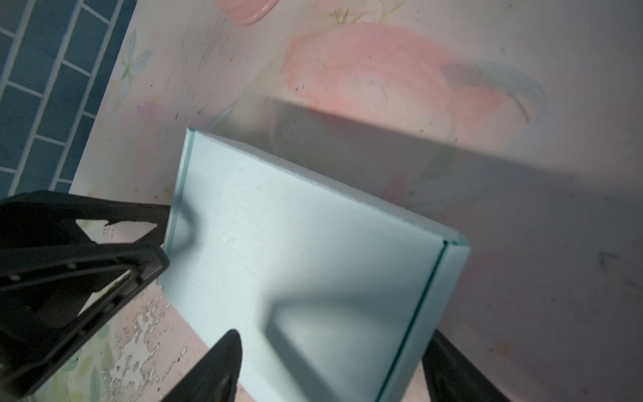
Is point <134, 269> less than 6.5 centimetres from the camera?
no
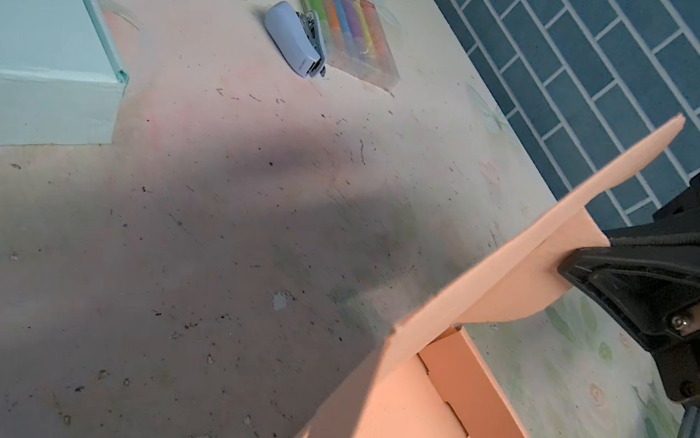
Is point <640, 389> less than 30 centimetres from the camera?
no
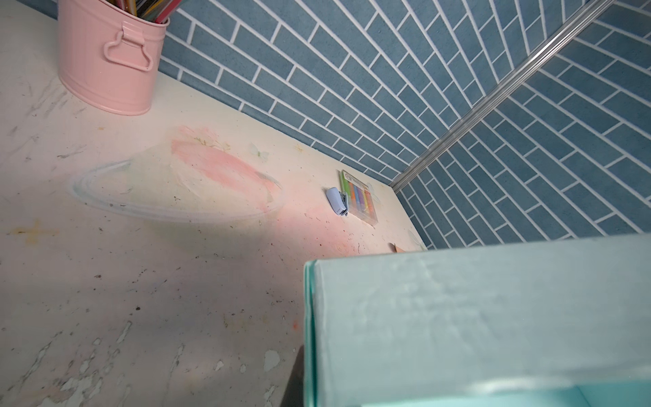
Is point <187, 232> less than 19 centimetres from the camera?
no
